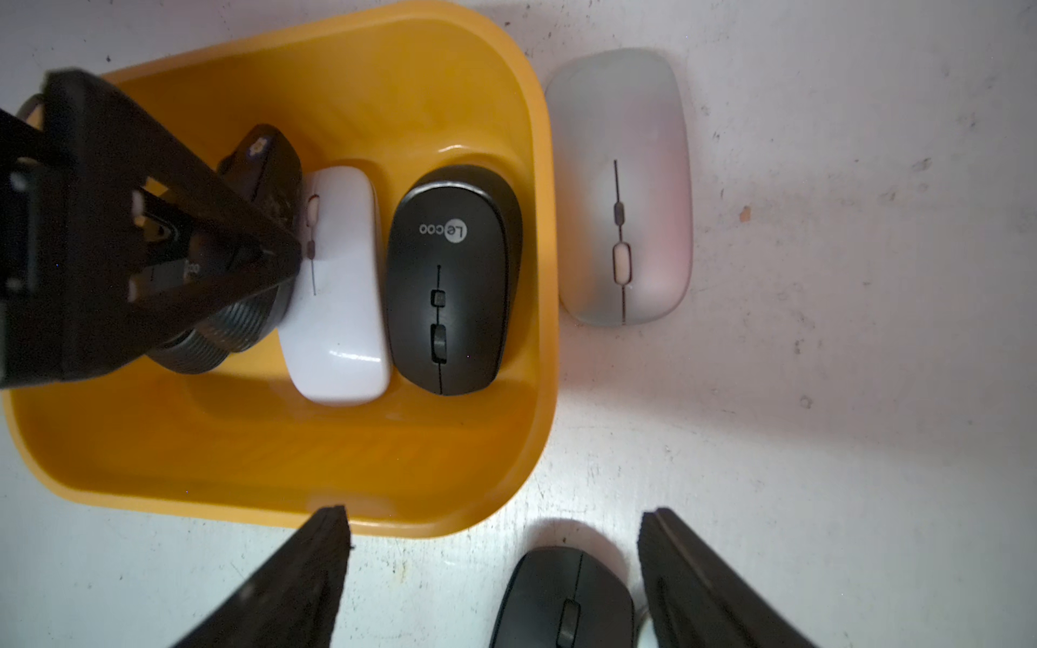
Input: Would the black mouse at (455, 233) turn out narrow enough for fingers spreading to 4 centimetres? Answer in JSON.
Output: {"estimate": false}
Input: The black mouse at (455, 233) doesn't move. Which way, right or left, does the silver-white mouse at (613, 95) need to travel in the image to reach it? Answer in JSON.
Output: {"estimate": "left"}
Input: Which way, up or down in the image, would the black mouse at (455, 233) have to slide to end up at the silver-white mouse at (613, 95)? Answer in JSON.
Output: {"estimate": "up"}
